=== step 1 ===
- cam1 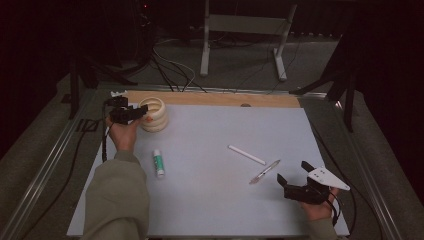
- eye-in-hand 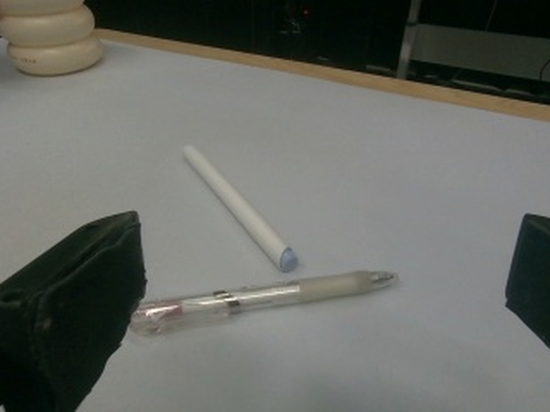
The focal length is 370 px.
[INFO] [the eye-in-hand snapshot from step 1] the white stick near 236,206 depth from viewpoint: 24.2 cm
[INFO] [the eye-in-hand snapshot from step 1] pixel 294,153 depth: 30.6 cm
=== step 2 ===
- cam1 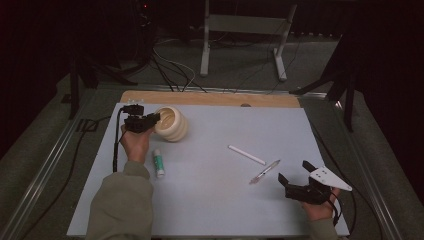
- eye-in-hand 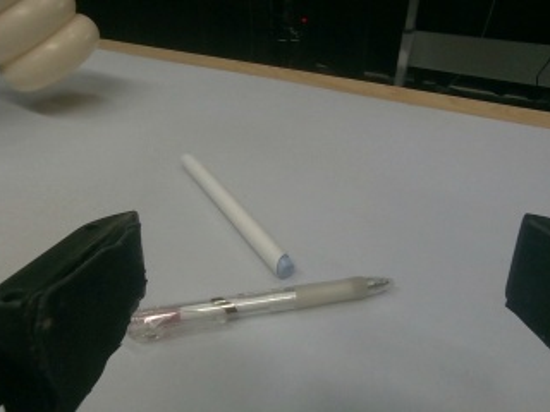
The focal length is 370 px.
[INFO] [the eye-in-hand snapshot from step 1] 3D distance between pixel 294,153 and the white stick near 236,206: 8.8 cm
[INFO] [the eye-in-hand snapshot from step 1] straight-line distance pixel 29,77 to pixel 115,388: 42.5 cm
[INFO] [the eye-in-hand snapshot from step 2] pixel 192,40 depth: 154.6 cm
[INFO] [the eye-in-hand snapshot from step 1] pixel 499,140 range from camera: 32.0 cm
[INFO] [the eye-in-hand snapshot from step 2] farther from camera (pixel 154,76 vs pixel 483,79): pixel 483,79
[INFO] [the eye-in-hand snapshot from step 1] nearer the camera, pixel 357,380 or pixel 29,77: pixel 357,380
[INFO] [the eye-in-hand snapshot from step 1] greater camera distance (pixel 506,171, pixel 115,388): pixel 506,171
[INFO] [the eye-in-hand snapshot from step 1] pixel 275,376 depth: 16.4 cm
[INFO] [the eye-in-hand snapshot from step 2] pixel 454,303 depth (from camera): 19.6 cm
